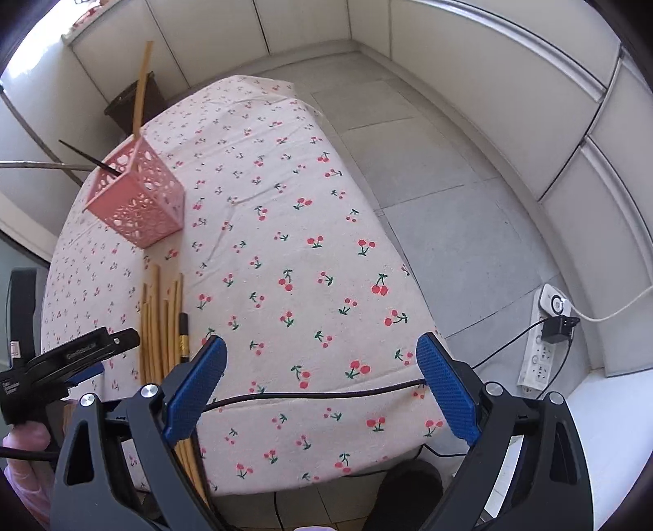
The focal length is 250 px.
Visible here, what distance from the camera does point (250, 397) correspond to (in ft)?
0.573

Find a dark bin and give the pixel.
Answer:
[130,102]

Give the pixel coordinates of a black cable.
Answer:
(309, 395)

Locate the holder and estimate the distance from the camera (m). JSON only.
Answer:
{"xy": [135, 200], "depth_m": 0.186}

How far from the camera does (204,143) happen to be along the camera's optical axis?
0.304 meters

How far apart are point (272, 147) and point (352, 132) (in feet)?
1.523

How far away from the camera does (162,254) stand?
9.49 inches

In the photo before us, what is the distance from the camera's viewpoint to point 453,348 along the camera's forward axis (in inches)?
15.81

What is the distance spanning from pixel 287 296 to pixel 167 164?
11.41 inches

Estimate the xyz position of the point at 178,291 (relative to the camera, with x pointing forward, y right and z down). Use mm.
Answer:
(216, -139, 21)

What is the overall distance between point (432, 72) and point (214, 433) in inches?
36.19

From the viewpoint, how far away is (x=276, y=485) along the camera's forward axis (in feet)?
0.470

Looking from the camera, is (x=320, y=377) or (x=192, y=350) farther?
(x=192, y=350)

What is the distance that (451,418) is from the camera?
6.9 cm

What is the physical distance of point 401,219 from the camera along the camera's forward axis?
514 mm

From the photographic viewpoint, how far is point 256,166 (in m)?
0.267

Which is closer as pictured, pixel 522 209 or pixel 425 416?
pixel 425 416

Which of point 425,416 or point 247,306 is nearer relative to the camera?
point 425,416

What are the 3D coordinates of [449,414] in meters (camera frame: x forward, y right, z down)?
(0.072, 0.046, 0.052)

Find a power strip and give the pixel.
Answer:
(543, 339)

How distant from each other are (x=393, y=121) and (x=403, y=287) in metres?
0.668
